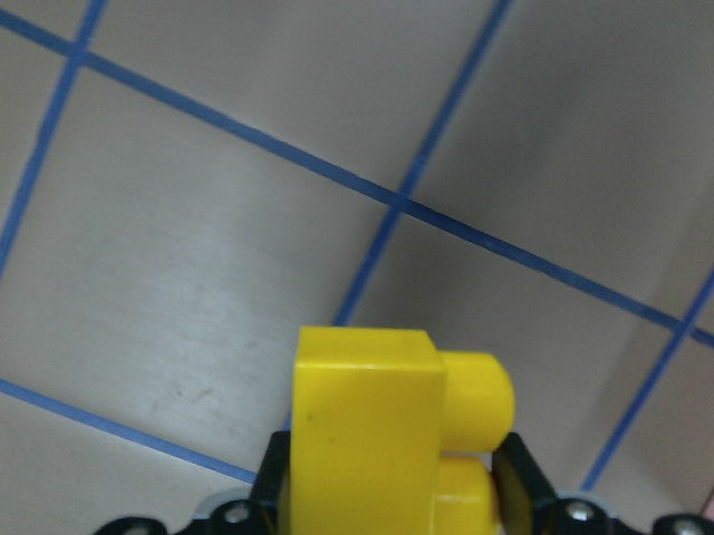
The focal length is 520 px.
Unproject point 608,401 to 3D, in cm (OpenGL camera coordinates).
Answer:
(19.2, -10.2, -39.8)

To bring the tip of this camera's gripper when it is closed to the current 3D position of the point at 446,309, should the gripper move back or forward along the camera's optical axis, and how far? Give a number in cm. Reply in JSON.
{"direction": "forward", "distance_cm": 22.0}

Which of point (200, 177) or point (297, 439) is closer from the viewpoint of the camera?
point (297, 439)

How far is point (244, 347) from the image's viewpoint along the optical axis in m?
0.38

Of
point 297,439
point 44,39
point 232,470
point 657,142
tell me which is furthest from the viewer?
point 232,470

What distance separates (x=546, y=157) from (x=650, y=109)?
0.08 m

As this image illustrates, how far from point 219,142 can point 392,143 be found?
11.8 cm

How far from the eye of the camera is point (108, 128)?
1.140 feet

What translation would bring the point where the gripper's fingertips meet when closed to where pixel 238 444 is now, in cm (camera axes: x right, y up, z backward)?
(-10.5, -7.6, -23.5)

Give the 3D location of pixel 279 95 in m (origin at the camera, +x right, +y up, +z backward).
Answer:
(-0.054, 0.117, -0.348)

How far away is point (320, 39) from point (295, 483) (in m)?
0.30

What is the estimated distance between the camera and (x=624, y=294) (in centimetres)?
38.3

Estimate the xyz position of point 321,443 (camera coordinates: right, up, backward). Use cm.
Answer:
(-0.9, -4.1, -12.3)

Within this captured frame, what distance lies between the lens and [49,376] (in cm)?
38.0

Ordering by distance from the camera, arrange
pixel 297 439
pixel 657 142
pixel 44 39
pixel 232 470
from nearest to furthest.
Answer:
pixel 297 439 → pixel 44 39 → pixel 657 142 → pixel 232 470

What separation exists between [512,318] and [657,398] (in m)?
0.13

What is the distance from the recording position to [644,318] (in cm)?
38.7

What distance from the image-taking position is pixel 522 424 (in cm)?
40.0

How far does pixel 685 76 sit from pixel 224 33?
31.4 cm

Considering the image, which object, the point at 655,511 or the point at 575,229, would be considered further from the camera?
the point at 655,511

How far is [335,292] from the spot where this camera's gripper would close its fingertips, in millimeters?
221

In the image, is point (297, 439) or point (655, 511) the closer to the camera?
point (297, 439)

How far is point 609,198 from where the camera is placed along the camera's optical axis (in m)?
0.37

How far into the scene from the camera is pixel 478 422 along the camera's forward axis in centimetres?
13.1

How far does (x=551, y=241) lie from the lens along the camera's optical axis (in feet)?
1.22

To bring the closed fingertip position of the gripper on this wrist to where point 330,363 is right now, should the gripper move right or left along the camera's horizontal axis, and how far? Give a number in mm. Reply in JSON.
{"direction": "left", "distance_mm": 19}

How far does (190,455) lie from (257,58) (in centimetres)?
29.4
